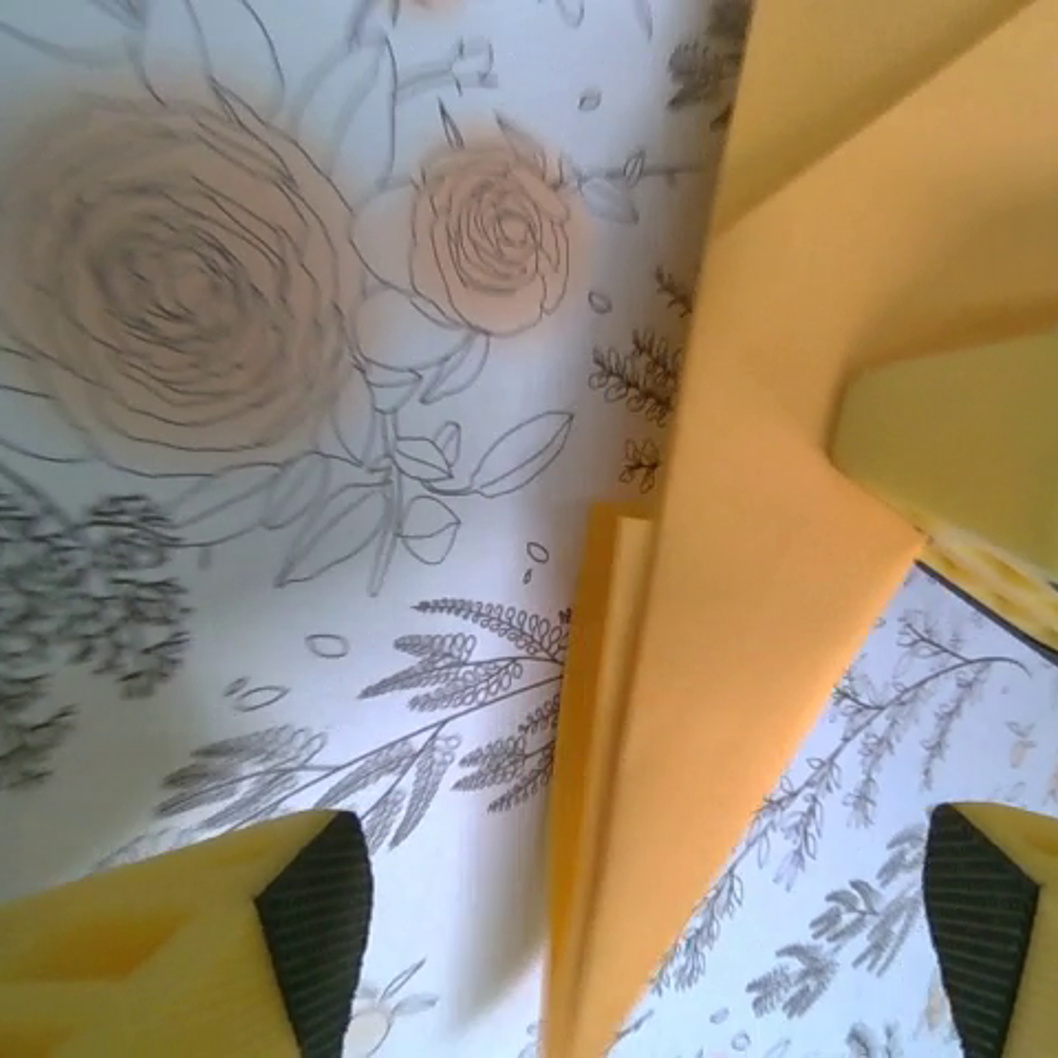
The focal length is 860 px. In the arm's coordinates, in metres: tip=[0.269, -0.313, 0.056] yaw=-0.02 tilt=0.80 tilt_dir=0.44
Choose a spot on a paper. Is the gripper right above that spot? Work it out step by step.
Paper: pixel (953, 225)
Spot straight below the gripper: (442, 740)
Error right in the picture ≈ 0.061 m
Error up in the picture ≈ 0.073 m
Picture right, in the arm's axes = (cos(yaw), sin(yaw)) = (cos(-0.02), sin(-0.02)) = (1.000, -0.020)
Picture up, in the arm's axes = (-sin(yaw), cos(yaw)) = (0.020, 1.000)
Move = error right * picture right + error up * picture up = 0.061 * (1.000, -0.020) + 0.073 * (0.020, 1.000) = (0.062, 0.072) m
New position = tip + move = (0.269, -0.313) + (0.062, 0.072) = (0.331, -0.241) m
Length of the move = sqrt(0.062^2 + 0.072^2) = 0.095 m
Lined up (within 0.02 m)? 0.095 >= 0.02, so no
